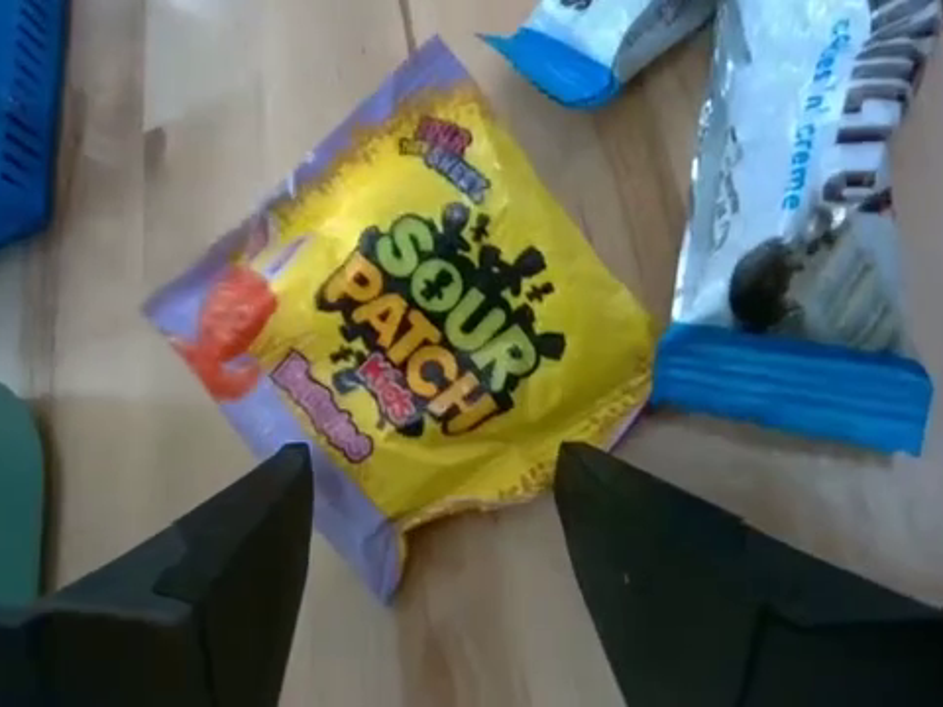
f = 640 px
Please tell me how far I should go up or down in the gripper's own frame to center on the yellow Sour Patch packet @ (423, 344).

2.0 centimeters up

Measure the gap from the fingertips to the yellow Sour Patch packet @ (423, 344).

Around 2.2 centimeters

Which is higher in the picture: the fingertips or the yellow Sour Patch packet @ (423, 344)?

The yellow Sour Patch packet @ (423, 344)

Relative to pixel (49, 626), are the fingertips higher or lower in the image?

Higher

